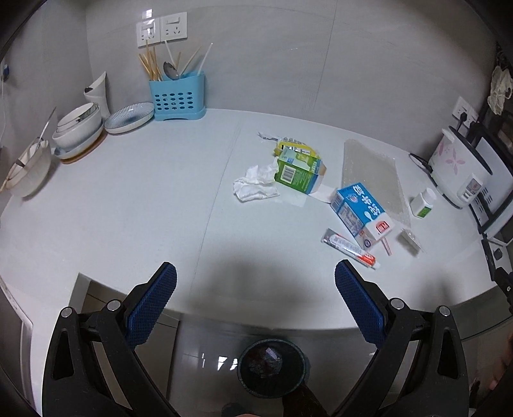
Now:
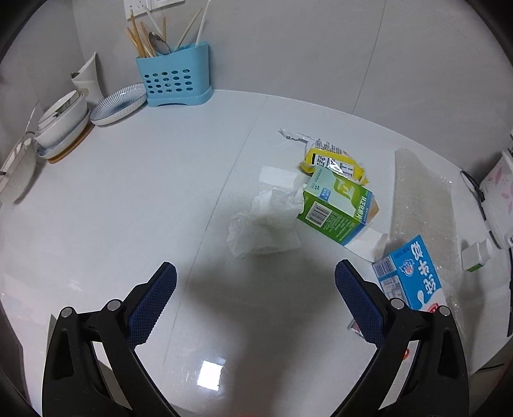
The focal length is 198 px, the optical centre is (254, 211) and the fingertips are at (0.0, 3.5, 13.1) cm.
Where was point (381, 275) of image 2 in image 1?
[337, 209]
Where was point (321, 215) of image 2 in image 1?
[290, 174]
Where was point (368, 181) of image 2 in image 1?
[320, 158]
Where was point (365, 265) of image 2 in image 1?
[325, 205]
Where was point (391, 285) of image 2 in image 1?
[345, 211]
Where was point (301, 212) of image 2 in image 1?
[277, 172]
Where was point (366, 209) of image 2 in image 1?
[317, 167]
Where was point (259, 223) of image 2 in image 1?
[251, 182]
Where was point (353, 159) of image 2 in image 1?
[310, 147]
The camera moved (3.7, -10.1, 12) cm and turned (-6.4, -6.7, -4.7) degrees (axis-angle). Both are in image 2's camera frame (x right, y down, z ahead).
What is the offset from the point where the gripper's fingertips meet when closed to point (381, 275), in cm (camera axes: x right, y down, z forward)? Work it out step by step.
Same point in image 1: (337, 209)
Lens distortion: too large to triangulate
Estimated depth ≈ 18.6 cm
Right of the camera ≈ 14.7 cm
Down from the camera ≈ 7.5 cm
Offset = (right, down, depth) − fingertips = (14.7, 7.5, 18.6) − (0.0, 3.5, 13.1) = (14.7, 4.0, 5.5) cm
Would the fingertips close on that exact spot? no
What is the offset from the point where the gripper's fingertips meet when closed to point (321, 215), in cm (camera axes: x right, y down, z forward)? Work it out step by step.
Same point in image 1: (290, 174)
Lens distortion: small
With the camera's turn undone = (290, 174) rotated by (6.4, 6.7, 4.7) degrees = (320, 153)
Parallax in y = 153 − 215 = -62 px
Pixels from centre = 153 − 211 = -58 px
Depth = (focal length × move down − pixels from centre × move ahead) / parallax = (198 × (-10.1) − (-58) × 12) / (-62) = (-1999.8 − (-696)) / (-62) = -1303.8 / (-62) = 21.0 cm
Right of the camera ≈ 7.4 cm
Down from the camera ≈ 0.5 cm
Offset = (right, down, depth) − fingertips = (7.4, 0.5, 21.0) − (0.0, 3.5, 13.1) = (7.4, -3.0, 7.9) cm
Would the fingertips close on that exact spot? no
